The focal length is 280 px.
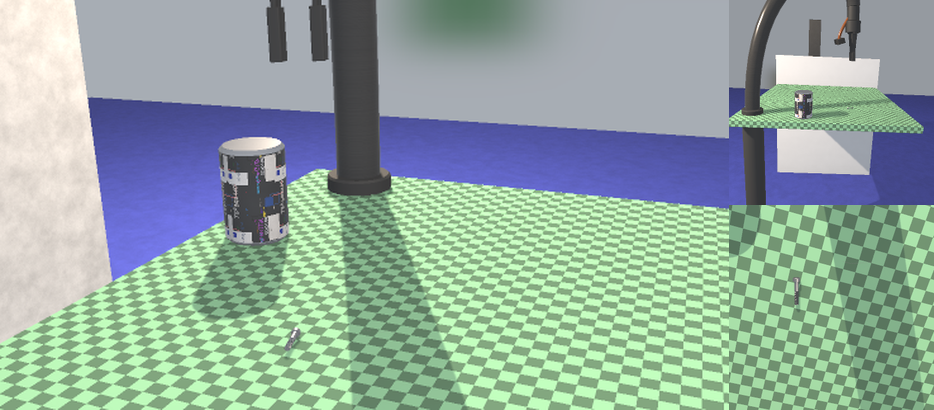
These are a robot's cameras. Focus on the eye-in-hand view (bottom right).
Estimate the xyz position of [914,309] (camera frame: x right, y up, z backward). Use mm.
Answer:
(97, -3, -328)

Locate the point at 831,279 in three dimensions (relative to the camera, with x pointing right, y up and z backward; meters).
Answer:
(0.000, 0.031, -0.311)

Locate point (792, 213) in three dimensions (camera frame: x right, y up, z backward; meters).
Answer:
(-0.041, 0.096, -0.290)

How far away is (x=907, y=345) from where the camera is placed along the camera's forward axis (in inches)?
13.36

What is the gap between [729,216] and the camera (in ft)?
0.936

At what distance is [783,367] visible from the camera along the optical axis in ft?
1.099

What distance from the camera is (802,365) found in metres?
0.336

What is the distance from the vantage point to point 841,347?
0.333 meters

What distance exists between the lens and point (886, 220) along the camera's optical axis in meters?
0.299

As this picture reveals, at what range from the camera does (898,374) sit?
349 millimetres

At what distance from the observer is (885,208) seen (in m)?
0.295

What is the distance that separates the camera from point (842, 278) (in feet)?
1.021
